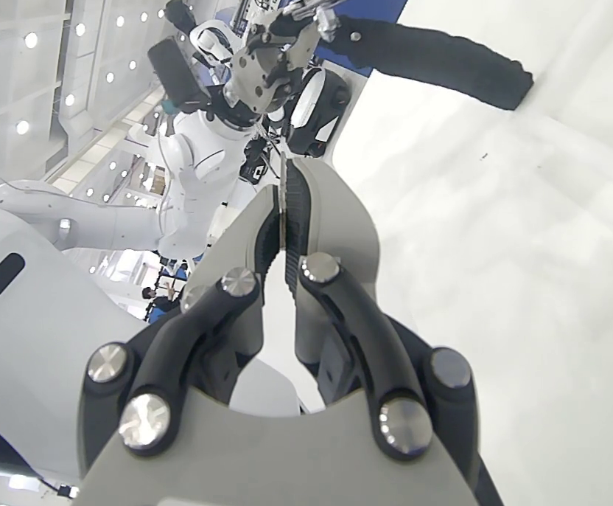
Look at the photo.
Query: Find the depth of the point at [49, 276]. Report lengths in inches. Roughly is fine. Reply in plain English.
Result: From the lens, the point at [49, 276] is about 18 in away.
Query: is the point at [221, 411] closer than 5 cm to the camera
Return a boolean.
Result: false
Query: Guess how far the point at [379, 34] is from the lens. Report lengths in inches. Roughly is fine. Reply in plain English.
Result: The point at [379, 34] sits 11 in from the camera.
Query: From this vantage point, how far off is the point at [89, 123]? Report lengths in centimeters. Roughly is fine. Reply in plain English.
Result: The z-distance from the camera to the point at [89, 123] is 525 cm.
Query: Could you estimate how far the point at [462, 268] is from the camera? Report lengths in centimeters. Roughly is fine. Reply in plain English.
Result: The point at [462, 268] appears at a camera distance of 42 cm.
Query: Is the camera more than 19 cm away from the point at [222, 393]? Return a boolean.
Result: false
